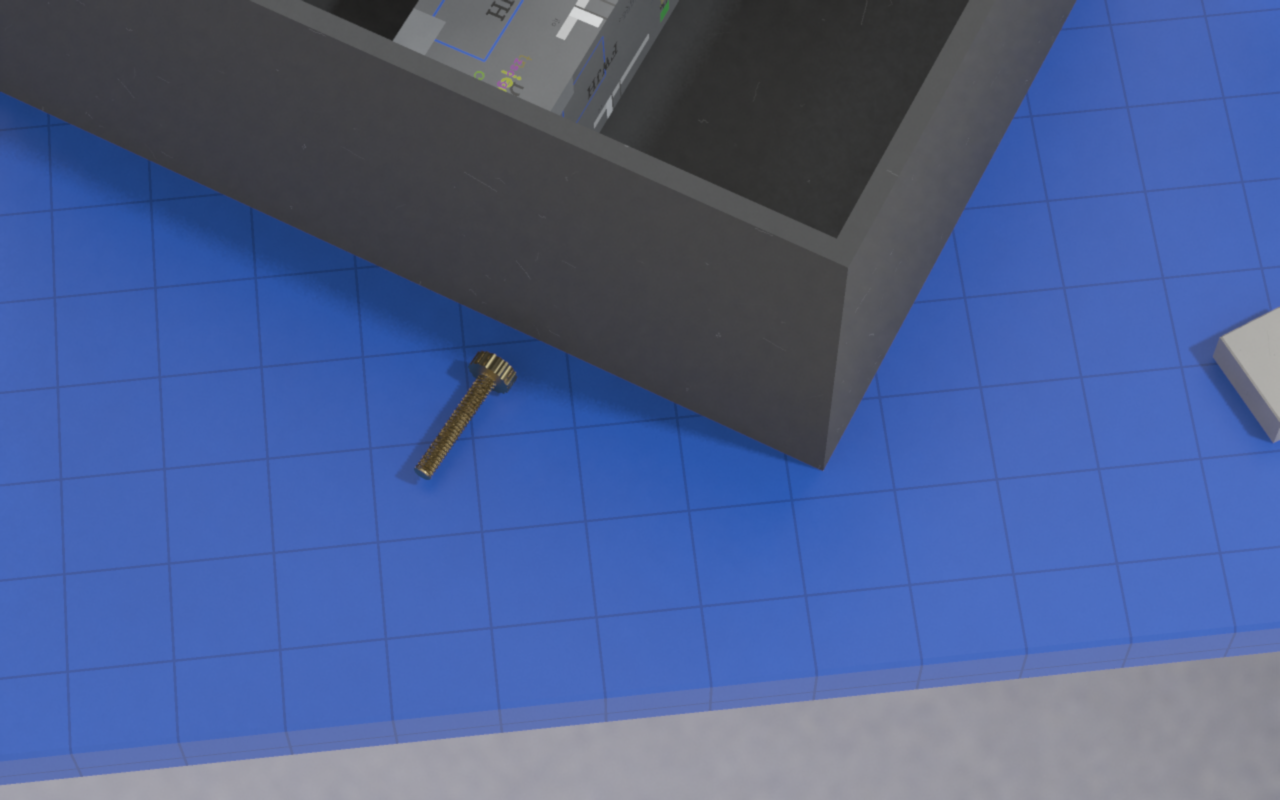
- Pixel (805, 200) and pixel (891, 159): which of them is farther from the lens? Use a full sentence.
- Between pixel (805, 200) and pixel (891, 159), the greater distance from the camera belongs to pixel (805, 200).
- Checking: how far is pixel (321, 195) from my camera right now? Use a full sentence.
- In this image, the depth of pixel (321, 195) is roughly 1.27m.
- I want to know how far the bolt at (486, 381) is from the camera. Use a full sentence.
- The bolt at (486, 381) has a depth from the camera of 1.27m.
- What's the range from the camera to pixel (320, 745)? Use a full sentence.
- The distance from the camera to pixel (320, 745) is 1.24m.
- depth of pixel (1255, 788) relative to pixel (323, 104), how much more
Use a full sentence.
- Pixel (1255, 788) sits deeper in the scene than pixel (323, 104), by 0.94m.
- What's the distance to pixel (249, 131) from the camera position? Use a full sentence.
- In camera coordinates, pixel (249, 131) has a depth of 1.26m.
- I want to know how far the bolt at (486, 381) is from pixel (321, 195). Use a full sentence.
- The actual distance between the bolt at (486, 381) and pixel (321, 195) is close to 0.10m.
